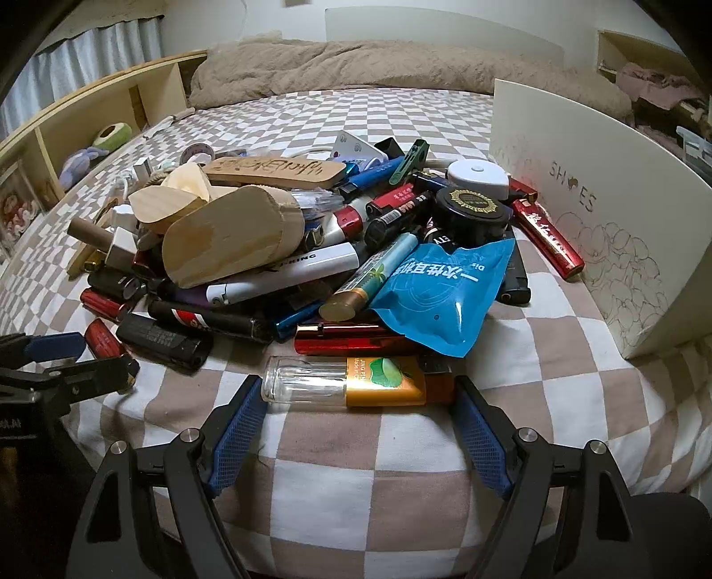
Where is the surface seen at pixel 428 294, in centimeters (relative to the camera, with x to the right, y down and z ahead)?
(2.7, -0.5, 10.5)

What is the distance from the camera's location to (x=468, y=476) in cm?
8.7

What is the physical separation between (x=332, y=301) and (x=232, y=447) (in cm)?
7.4

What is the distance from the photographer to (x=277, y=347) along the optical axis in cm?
13.1

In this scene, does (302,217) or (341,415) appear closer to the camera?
(341,415)

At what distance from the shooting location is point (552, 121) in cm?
14.4

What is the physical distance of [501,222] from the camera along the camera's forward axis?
0.14 metres

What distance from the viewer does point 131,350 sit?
13.0cm

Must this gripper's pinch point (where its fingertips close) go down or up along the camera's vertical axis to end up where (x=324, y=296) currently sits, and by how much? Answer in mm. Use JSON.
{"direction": "up", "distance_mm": 42}

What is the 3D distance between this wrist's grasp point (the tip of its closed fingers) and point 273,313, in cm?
5.6

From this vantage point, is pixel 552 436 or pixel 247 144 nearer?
pixel 552 436

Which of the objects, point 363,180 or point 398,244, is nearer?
point 398,244

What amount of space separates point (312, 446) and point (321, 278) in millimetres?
78

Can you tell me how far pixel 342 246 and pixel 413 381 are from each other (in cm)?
7.2

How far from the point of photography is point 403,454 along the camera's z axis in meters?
0.10

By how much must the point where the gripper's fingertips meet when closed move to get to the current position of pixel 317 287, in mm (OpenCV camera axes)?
(-22, -46, 8)

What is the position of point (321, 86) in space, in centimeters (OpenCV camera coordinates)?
(-13.1, -77.7, 73.6)

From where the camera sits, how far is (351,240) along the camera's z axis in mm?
157

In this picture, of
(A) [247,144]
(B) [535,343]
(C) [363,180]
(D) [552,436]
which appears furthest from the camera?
(A) [247,144]

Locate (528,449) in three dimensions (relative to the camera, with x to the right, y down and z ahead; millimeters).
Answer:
(50, 42, 62)

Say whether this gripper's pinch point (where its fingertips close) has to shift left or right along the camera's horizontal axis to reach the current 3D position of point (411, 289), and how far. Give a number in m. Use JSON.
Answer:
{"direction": "right", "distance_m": 0.020}

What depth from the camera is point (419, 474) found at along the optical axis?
0.295 ft

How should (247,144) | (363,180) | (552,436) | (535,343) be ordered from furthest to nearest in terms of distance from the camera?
(247,144)
(363,180)
(535,343)
(552,436)

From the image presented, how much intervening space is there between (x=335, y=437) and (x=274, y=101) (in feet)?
3.02

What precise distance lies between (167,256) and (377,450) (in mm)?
148

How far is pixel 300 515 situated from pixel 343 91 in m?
0.92

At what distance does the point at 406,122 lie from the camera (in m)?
0.40
